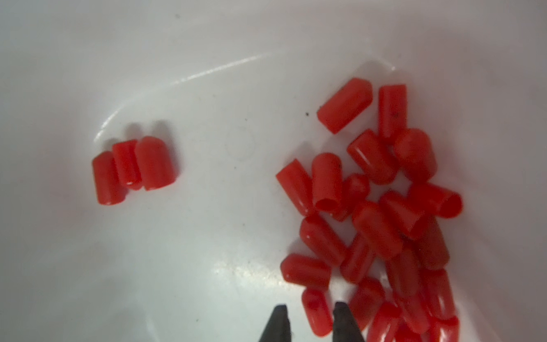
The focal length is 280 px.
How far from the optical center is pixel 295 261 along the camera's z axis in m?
0.110

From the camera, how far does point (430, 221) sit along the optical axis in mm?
88

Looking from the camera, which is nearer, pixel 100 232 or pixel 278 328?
pixel 278 328

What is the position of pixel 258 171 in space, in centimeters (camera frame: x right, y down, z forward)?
(-0.5, 0.0, 11.0)

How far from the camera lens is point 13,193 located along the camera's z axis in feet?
0.332

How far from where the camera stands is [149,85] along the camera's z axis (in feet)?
0.364

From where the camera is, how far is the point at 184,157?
0.116 metres

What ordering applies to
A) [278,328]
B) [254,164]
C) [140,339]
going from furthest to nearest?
[140,339], [254,164], [278,328]

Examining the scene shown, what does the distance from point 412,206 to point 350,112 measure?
36 mm

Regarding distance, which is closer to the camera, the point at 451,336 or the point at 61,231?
the point at 451,336

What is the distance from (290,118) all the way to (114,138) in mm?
73

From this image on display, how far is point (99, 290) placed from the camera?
0.418 feet

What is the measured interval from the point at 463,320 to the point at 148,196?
133 mm

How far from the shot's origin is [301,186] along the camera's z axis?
0.100 m

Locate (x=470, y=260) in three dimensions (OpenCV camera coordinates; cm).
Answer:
(7.2, 3.0, 9.4)

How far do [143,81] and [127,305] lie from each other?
3.66 inches

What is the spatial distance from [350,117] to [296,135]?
0.070 ft

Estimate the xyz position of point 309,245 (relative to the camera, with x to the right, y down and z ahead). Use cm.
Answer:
(1.4, 2.6, 10.3)

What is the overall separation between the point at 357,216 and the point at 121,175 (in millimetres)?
91

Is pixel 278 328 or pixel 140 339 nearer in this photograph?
pixel 278 328

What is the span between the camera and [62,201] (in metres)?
0.116

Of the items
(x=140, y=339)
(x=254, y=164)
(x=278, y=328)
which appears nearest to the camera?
(x=278, y=328)

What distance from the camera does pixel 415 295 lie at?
9.6cm
